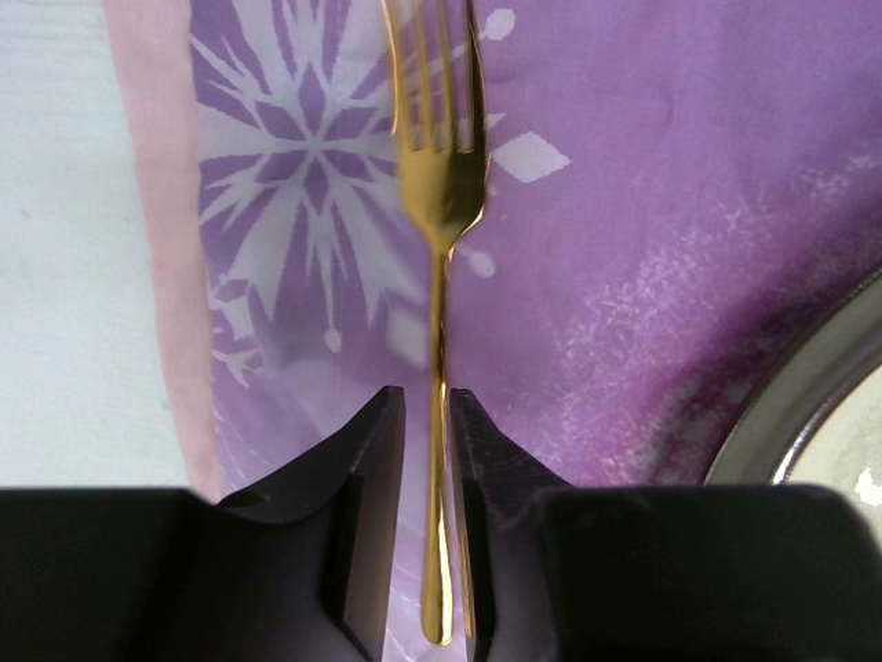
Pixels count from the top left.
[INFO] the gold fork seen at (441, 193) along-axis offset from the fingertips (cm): 3.5
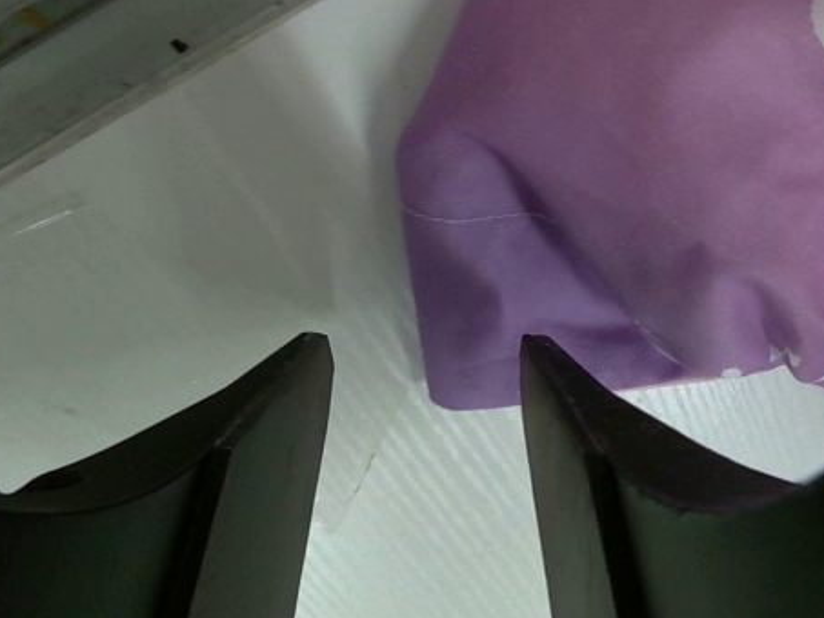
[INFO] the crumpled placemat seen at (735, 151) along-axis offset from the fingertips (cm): 2.2
